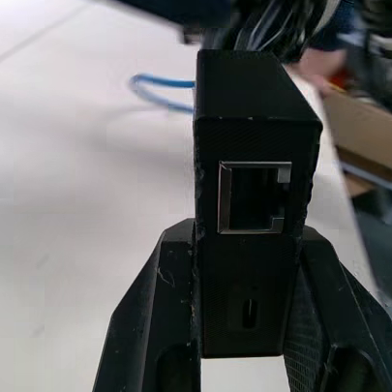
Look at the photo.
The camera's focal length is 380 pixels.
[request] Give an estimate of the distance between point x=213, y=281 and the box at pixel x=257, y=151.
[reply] 2.7 centimeters
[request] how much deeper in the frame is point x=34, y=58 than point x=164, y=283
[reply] 31.6 centimeters
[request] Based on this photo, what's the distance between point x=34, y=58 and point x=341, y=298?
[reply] 40.3 centimeters
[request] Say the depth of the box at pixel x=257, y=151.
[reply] 6.7 centimeters
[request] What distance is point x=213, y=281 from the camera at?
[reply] 7.6 centimeters
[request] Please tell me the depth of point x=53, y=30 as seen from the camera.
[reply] 44.6 centimeters
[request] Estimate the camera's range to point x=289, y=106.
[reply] 7.0 centimeters
